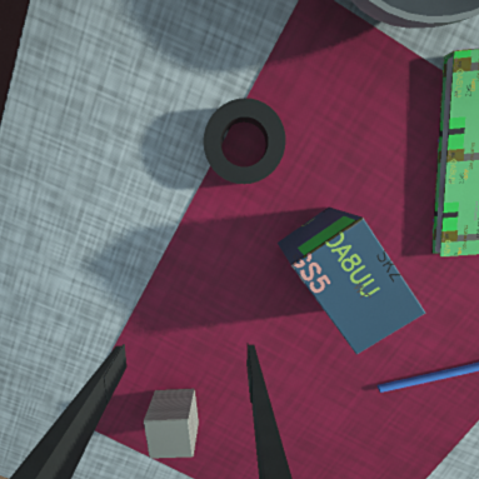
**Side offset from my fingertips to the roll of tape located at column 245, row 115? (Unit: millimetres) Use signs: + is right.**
32

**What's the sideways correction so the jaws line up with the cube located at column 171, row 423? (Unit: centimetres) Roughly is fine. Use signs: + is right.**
-2

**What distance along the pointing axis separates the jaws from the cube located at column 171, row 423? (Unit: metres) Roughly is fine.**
0.06

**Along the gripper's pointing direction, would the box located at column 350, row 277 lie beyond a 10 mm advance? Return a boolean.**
true

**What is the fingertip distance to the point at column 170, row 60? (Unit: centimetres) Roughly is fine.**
19

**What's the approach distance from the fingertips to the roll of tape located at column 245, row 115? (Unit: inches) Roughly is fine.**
3

